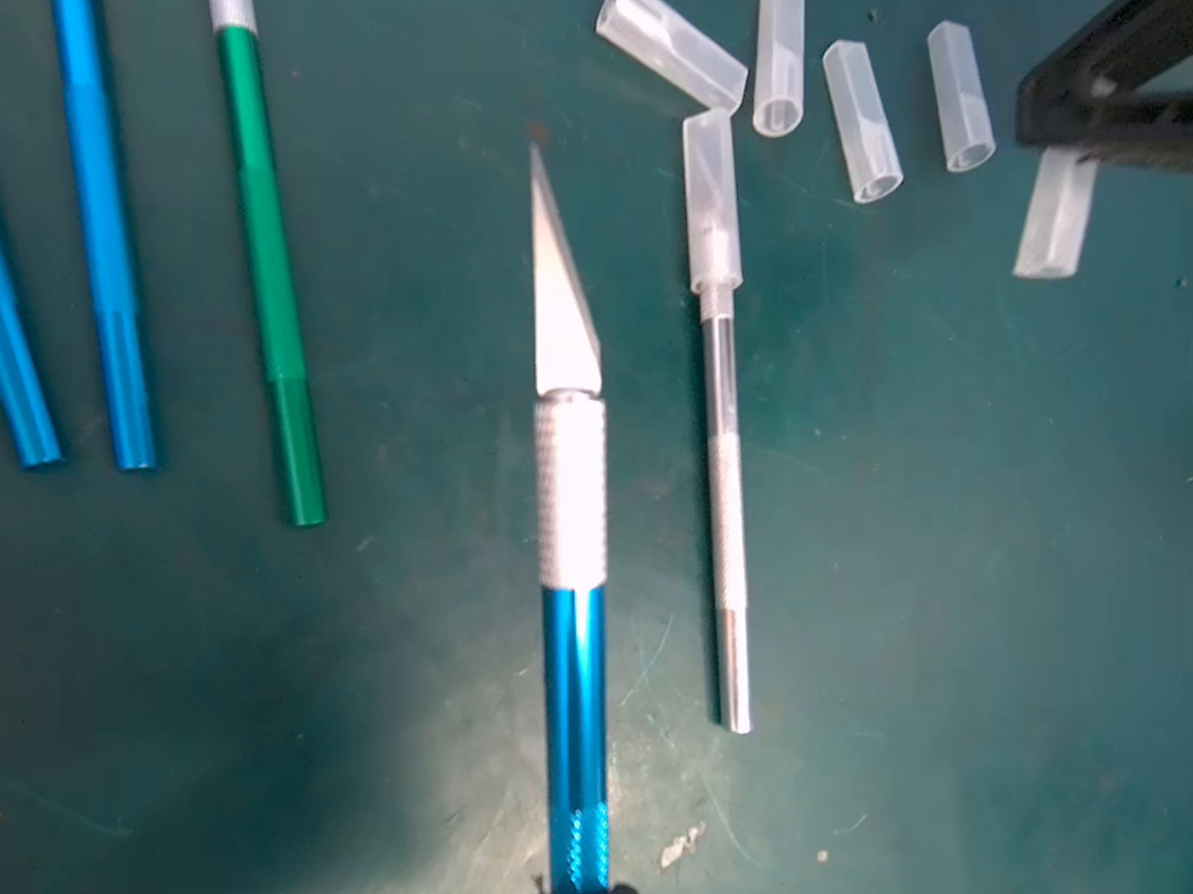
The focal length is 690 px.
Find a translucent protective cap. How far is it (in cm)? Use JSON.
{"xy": [954, 67], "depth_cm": 20.5}
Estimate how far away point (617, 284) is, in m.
0.166
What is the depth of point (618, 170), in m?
0.169
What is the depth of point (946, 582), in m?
0.196
